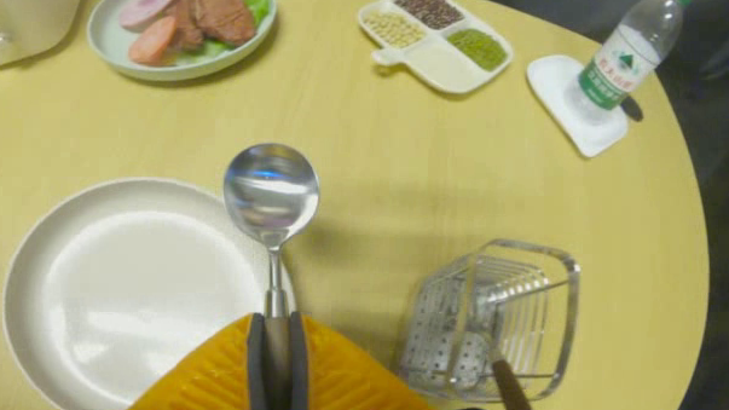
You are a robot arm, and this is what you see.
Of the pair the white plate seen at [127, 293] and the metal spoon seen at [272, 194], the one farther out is the white plate.
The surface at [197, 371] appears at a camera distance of 3.8 inches.
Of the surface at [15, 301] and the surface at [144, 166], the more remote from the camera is the surface at [144, 166].
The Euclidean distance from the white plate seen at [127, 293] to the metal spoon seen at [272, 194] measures 6.3 inches.
